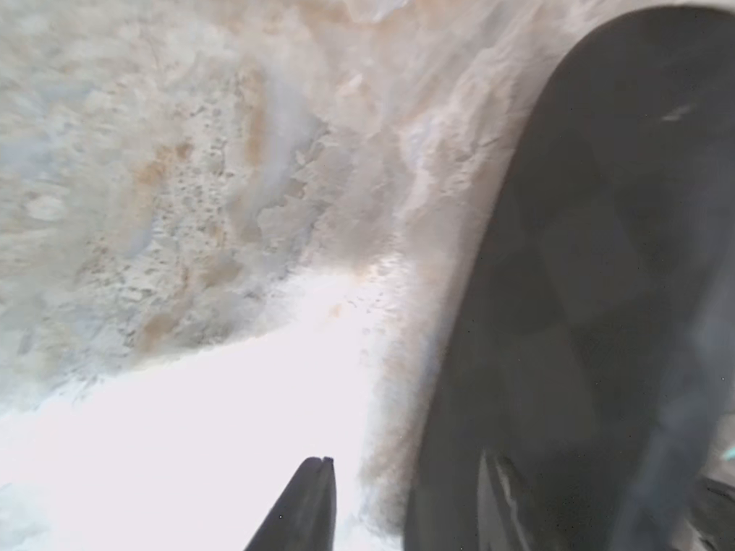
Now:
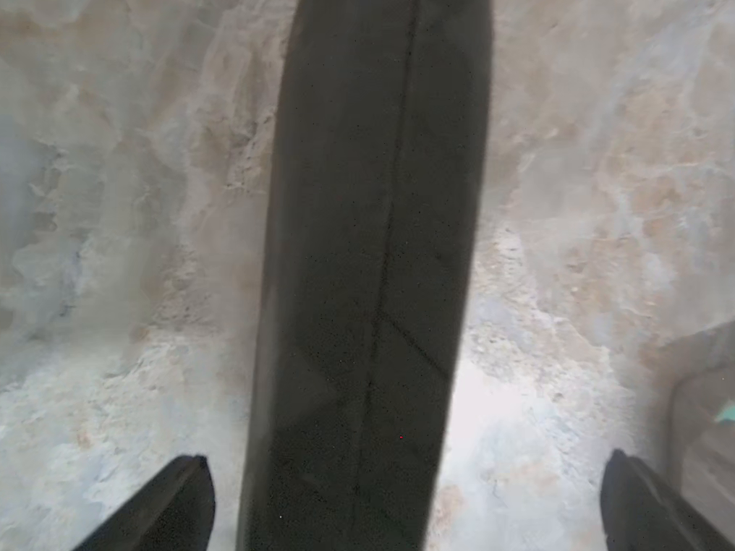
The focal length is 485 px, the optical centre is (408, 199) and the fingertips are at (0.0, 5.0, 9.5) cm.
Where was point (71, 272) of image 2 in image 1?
[302, 239]
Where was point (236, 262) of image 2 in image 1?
[429, 260]
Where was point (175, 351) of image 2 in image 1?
[359, 331]
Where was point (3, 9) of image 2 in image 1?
out of view
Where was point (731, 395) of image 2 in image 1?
[733, 438]
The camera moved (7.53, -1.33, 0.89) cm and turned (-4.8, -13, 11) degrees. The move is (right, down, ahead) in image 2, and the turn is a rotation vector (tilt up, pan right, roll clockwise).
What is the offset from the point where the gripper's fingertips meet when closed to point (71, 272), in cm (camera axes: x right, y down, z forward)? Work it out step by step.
In image 1: (302, 239)
Lens distortion: small
Without the rotation = (302, 239) rotated by (4.8, 13, -11) degrees = (419, 206)
Shift in x = 419 - 71 = 348 px
Pixels from centre = 419 - 408 = 11 px
Depth = (focal length × move right - pixels from centre × move ahead) / shift = (485 × 7.53 - 11 × 0.89) / 348 = (3652.05 - 9.79) / 348 = 3642.26 / 348 = 10.5 cm
Right of the camera = (x - centre x) × depth / focal length = (71 - 408) × 10.5 / 485 = -7.3 cm
Down from the camera = (y - centre y) × depth / focal length = (272 - 199) × 10.5 / 485 = 1.6 cm
From the fingertips = (right, down, depth) - fingertips = (-7.3, 1.6, 10.5) - (0.0, 5.0, 9.5) = (-7.3, -3.4, 1.0) cm
If I closed now, would that point be between the fingertips? no
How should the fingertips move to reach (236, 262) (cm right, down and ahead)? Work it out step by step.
In image 1: (429, 260)
Lens distortion: small
Without the rotation = (429, 260) rotated by (4.8, 13, -11) degrees = (549, 205)
Shift in x = 549 - 236 = 313 px
Pixels from centre = 549 - 408 = 141 px
Depth = (focal length × move right - pixels from centre × move ahead) / shift = (485 × 7.53 - 141 × 0.89) / 313 = (3652.05 - 125.49) / 313 = 3526.56 / 313 = 11.3 cm
Right of the camera = (x - centre x) × depth / focal length = (236 - 408) × 11.3 / 485 = -4.0 cm
Down from the camera = (y - centre y) × depth / focal length = (262 - 199) × 11.3 / 485 = 1.5 cm
From the fingertips = (right, down, depth) - fingertips = (-4.0, 1.5, 11.3) - (0.0, 5.0, 9.5) = (-4.0, -3.5, 1.8) cm
If I closed now, would that point be between the fingertips? no
